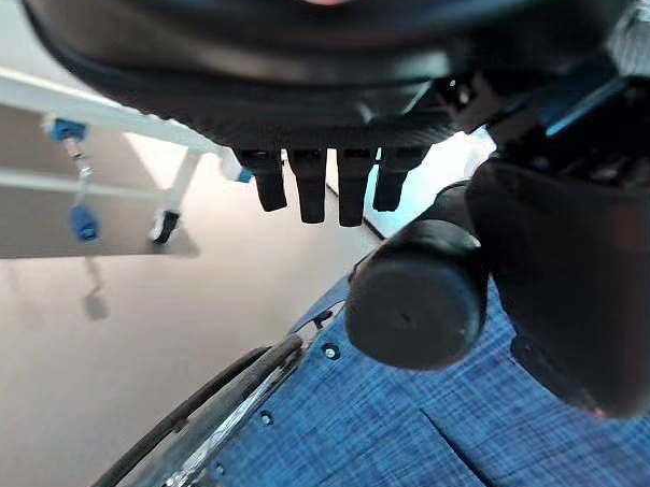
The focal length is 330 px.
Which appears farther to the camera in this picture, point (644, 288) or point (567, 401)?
point (567, 401)

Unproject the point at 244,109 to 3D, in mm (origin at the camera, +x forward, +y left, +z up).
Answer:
(63, 15, 25)

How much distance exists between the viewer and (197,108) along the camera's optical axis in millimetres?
62

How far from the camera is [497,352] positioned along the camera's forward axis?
195mm

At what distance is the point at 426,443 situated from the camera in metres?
0.234

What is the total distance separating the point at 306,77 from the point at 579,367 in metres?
0.079

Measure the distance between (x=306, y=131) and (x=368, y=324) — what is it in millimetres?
48

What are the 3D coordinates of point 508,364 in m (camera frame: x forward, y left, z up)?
(0.193, -0.113, -0.075)

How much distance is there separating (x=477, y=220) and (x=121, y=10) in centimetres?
6.7

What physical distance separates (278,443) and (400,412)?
15.6cm

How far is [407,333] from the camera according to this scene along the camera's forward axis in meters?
0.064

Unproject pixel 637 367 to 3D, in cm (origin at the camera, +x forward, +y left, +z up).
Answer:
(5.7, -5.8, -2.3)

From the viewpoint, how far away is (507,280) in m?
0.066

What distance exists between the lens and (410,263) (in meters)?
0.066

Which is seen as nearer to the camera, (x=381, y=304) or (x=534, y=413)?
(x=381, y=304)

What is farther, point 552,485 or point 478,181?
point 552,485

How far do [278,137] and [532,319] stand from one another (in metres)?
0.071

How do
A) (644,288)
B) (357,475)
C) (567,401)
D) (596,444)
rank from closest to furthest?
(644,288), (567,401), (596,444), (357,475)

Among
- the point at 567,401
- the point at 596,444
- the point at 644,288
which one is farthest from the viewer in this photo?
the point at 596,444

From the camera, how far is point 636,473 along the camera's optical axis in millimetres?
166

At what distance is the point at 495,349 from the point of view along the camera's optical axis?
0.643 ft

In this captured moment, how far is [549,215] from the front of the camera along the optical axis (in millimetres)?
50

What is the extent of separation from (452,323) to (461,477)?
0.758 ft
